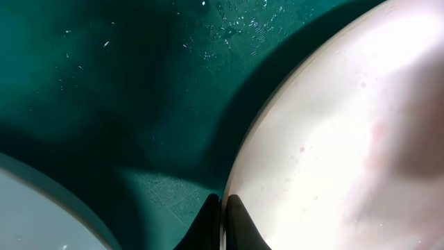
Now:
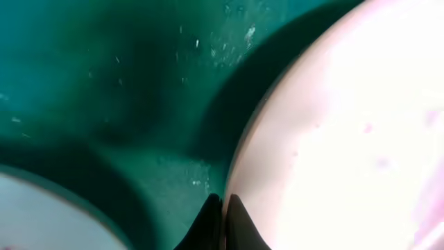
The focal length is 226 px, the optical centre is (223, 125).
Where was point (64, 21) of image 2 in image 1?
out of view
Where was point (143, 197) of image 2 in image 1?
[131, 186]
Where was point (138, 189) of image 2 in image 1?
[125, 177]
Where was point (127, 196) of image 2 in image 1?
[114, 185]
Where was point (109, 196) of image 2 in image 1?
[93, 184]
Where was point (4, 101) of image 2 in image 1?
out of view
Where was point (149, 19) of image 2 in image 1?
out of view
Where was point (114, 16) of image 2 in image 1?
out of view
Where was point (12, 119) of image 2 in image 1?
out of view
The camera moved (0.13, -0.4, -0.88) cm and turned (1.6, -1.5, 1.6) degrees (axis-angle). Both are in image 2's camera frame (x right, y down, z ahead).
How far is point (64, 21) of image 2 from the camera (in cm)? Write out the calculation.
Match in image 1: out of view, so can't triangulate
Estimated depth: about 7.9 cm
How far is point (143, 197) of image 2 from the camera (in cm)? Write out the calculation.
Match in image 1: (131, 186)
Lens distortion: small
Without the rotation = (131, 186) rotated by (-1.6, 1.5, -1.6) degrees = (139, 195)
Shift in x = 139 - 143 = -4 px, too small to triangulate
Estimated depth: about 10.6 cm
